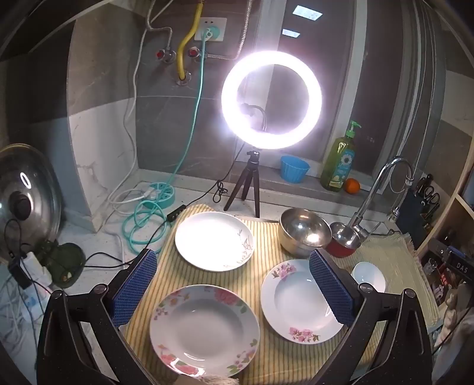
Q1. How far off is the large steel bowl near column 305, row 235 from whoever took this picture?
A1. Approximately 44.9 cm.

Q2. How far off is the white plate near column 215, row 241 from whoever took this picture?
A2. Approximately 42.5 cm.

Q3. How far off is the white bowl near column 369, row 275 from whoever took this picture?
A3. Approximately 33.3 cm.

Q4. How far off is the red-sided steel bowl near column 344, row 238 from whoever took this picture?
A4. Approximately 45.8 cm.

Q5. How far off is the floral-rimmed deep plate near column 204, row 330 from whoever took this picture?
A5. Approximately 24.9 cm.

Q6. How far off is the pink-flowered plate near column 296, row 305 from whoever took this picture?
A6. Approximately 30.5 cm.

